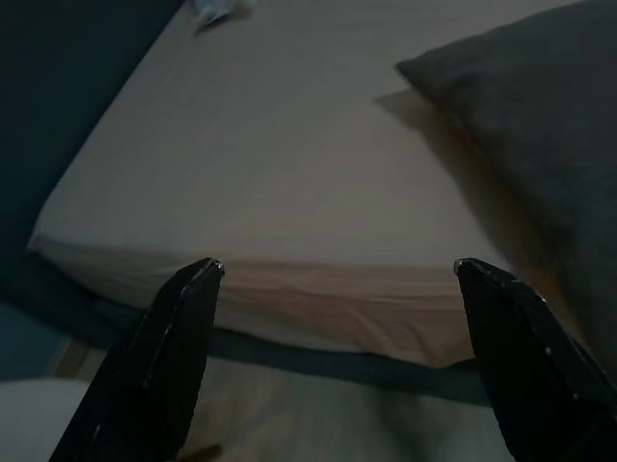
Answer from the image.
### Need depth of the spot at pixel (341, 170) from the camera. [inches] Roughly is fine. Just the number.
19

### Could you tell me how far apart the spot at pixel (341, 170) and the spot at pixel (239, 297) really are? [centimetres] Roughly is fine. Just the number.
20

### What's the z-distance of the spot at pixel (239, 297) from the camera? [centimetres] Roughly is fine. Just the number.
46

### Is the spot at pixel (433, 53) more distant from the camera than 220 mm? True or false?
true

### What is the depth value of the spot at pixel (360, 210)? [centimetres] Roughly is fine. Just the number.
45

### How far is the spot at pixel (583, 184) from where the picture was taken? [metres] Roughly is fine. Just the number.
0.30

